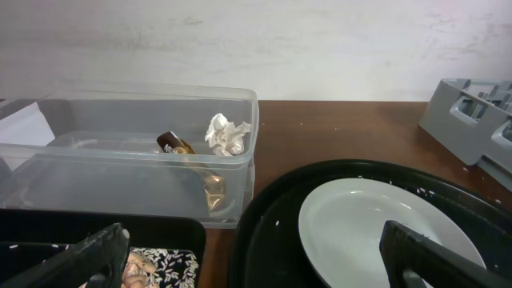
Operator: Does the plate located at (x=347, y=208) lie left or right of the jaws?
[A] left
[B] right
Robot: [B]
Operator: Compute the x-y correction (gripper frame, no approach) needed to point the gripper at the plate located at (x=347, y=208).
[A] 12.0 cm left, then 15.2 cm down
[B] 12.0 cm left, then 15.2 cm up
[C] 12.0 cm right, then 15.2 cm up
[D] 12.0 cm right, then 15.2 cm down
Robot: [D]
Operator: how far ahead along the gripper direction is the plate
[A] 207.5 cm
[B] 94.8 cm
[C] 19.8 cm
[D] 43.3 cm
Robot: [C]
